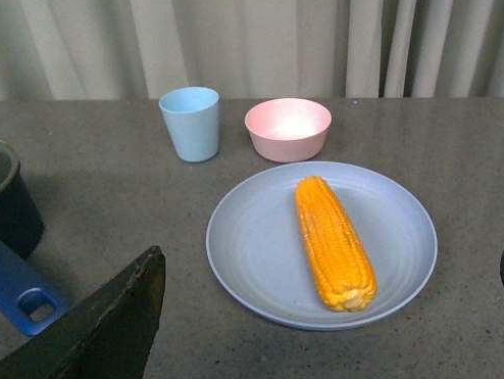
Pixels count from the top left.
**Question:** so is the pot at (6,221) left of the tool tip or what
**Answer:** yes

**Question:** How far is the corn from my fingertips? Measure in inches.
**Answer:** 9.5 inches

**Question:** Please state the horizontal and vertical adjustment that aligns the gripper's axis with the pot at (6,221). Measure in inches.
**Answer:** 10.8 inches to the left and 6.2 inches down

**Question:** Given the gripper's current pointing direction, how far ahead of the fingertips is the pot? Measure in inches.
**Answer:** 8.4 inches

